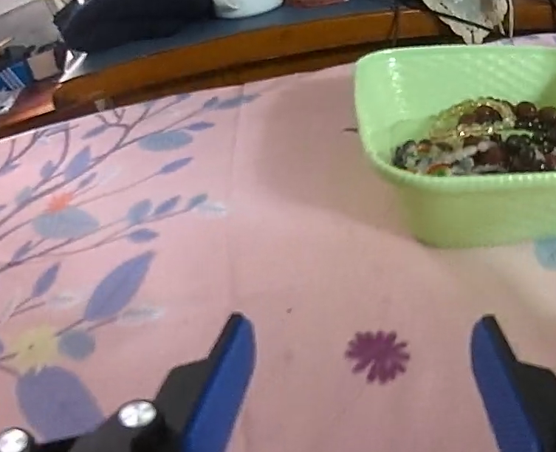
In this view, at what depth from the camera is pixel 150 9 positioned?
44.7 centimetres

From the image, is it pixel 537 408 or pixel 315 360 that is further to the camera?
pixel 315 360

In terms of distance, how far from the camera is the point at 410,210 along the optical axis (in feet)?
0.653

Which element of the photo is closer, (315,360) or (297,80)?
(315,360)

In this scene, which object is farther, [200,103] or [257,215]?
[200,103]

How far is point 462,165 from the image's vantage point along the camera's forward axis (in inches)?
9.39

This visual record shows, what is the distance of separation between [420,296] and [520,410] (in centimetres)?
12.2

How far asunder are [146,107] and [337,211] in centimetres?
25.4

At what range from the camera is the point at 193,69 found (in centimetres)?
44.7

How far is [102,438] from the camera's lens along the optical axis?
0.072 metres

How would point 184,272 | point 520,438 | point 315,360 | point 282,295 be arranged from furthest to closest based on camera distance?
point 184,272 → point 282,295 → point 315,360 → point 520,438

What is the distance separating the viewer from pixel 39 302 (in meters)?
0.237

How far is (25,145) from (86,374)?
31.1 centimetres

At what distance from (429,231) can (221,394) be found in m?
0.144

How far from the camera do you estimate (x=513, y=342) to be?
164mm

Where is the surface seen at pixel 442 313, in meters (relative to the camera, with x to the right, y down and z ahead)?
(0.070, 0.038, 0.184)

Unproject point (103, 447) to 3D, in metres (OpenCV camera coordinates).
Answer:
(-0.032, 0.038, 0.070)

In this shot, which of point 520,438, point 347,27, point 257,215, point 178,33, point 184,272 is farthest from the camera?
point 178,33

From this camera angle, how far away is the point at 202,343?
7.77 inches

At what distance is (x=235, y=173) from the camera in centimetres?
30.1

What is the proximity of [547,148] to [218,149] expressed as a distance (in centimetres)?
22.7

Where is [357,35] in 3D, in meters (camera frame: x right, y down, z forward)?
(0.076, -0.197, 0.435)

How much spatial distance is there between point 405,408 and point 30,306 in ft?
0.685
